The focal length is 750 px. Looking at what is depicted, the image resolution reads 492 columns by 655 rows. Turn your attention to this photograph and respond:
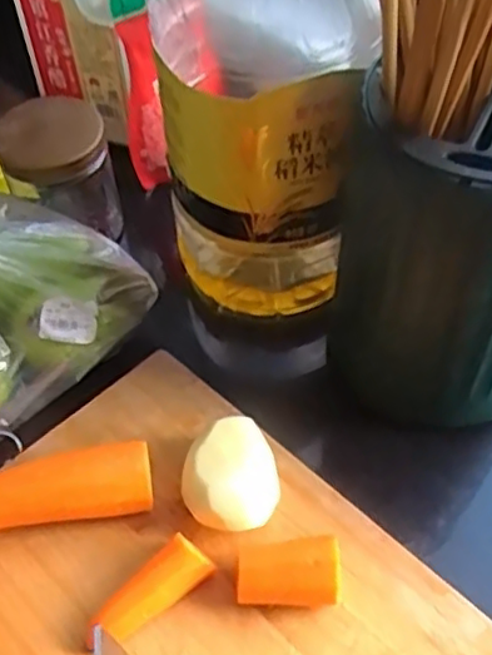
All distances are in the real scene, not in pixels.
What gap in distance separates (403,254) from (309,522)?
0.558 feet

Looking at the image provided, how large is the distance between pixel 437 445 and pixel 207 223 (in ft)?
0.73

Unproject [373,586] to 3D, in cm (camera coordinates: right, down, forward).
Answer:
(7.6, 15.3, 43.3)

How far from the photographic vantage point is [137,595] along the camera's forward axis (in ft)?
1.33

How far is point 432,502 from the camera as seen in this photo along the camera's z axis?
0.49 metres

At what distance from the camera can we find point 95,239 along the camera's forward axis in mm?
565

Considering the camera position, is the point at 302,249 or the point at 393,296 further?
the point at 302,249

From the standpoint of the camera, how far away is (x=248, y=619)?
0.42 meters

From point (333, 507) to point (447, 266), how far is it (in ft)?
0.53

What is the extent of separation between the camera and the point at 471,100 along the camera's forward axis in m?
0.41

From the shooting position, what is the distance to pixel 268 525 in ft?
1.49

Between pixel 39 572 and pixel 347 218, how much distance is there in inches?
11.79

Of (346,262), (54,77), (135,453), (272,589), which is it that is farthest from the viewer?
(54,77)

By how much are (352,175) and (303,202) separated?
1.38 inches

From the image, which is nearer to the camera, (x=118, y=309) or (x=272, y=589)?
(x=272, y=589)

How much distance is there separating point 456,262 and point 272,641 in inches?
9.14

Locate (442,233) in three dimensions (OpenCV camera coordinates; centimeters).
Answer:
(10.1, -4.7, 39.9)

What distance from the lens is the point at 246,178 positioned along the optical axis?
1.601 ft

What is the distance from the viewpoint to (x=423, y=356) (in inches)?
18.13

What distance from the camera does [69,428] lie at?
0.50m

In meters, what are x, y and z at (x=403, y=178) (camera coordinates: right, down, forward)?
(0.081, -0.076, 0.405)

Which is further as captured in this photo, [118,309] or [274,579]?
[118,309]

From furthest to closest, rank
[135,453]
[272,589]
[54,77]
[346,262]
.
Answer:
[54,77]
[346,262]
[135,453]
[272,589]
